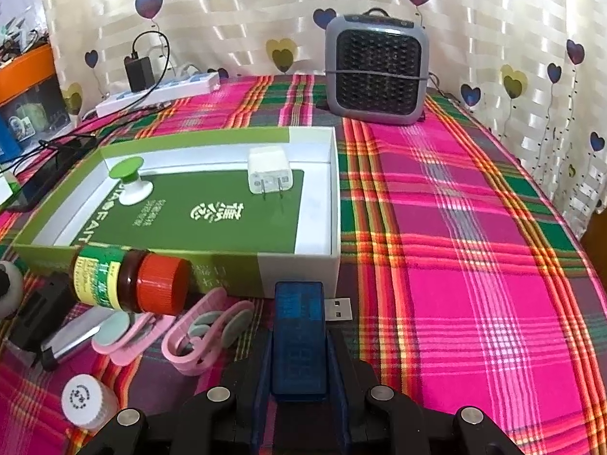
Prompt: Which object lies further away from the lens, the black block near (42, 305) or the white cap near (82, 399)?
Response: Between the black block near (42, 305) and the white cap near (82, 399), the more distant from the lens is the black block.

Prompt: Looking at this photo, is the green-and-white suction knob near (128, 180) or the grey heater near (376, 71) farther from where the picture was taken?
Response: Comparing the grey heater near (376, 71) and the green-and-white suction knob near (128, 180), the more distant object is the grey heater.

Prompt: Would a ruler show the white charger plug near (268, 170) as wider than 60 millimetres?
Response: No.

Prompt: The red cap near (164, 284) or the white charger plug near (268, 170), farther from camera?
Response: When the red cap near (164, 284) and the white charger plug near (268, 170) are compared by camera distance, the farther is the white charger plug.

